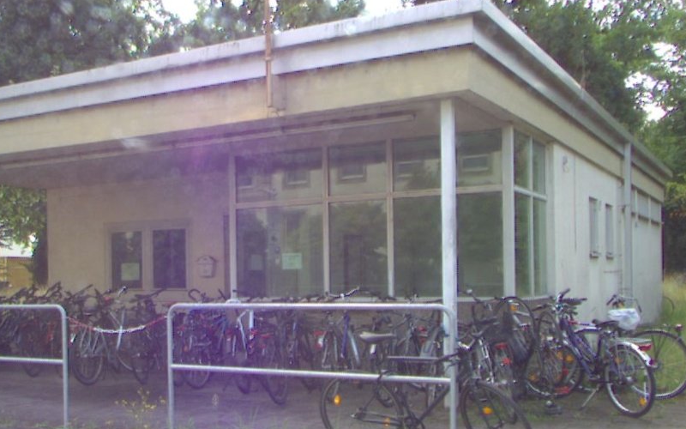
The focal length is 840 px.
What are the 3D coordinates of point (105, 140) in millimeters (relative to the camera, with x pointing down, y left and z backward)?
(-900, 2965, -10263)

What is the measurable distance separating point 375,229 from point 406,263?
1.02 meters

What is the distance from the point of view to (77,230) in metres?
15.6

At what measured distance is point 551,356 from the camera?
26.6 feet

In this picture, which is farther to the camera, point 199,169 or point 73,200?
point 73,200

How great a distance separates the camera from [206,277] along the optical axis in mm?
14214

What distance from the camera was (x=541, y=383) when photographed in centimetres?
835

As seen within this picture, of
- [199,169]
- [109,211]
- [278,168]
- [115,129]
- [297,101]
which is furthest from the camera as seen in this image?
[109,211]

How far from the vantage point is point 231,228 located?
46.9 feet

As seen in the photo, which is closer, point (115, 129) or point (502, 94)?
point (502, 94)

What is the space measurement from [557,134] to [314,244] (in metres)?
3.96

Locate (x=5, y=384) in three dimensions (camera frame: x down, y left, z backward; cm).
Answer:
(213, 440, -1040)

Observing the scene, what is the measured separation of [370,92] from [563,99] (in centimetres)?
413

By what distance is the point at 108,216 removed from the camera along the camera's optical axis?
15261mm

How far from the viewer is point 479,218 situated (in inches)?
582

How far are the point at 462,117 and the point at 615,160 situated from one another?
7343 millimetres

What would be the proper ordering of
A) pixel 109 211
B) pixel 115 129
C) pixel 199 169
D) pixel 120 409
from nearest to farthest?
1. pixel 120 409
2. pixel 115 129
3. pixel 199 169
4. pixel 109 211

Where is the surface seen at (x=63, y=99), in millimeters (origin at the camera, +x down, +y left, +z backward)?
(-1418, 3548, -10438)

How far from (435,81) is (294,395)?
360 centimetres

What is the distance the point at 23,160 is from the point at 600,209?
31.4ft

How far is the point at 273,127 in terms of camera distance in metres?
9.84

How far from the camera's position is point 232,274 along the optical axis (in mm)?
11781

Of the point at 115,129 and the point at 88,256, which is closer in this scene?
the point at 115,129
